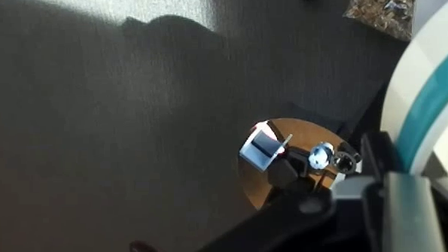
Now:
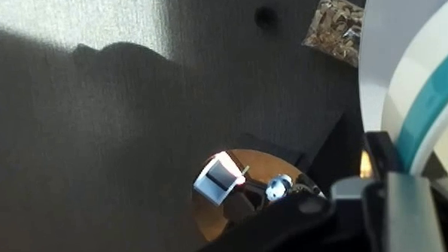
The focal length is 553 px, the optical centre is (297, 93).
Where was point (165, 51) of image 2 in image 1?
[210, 23]
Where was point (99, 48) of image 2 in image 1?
[146, 21]
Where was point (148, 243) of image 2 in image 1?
[194, 207]
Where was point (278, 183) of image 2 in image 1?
[320, 151]
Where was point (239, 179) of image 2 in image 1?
[280, 148]
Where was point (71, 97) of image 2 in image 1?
[121, 68]
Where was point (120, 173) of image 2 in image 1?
[168, 141]
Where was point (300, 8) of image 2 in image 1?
out of view
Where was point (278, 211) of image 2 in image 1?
on the gripper
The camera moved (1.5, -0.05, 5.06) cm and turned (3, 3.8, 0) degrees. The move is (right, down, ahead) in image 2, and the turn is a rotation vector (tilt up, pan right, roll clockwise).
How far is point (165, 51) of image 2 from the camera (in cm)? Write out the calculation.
In image 1: (210, 23)
Lens distortion: small
Corrected for the turn = (210, 23) rotated by (-3, -3.8, 0) degrees = (173, 52)
Parallax in x = 173 − 165 = 8 px, too small to triangulate
Depth ≈ 193.2 cm
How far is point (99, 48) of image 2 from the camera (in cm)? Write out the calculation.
In image 1: (146, 21)
Lens distortion: small
Corrected for the turn = (146, 21) rotated by (-3, -3.8, 0) degrees = (107, 49)
Parallax in x = 107 − 99 = 8 px, too small to triangulate
Depth ≈ 204.5 cm
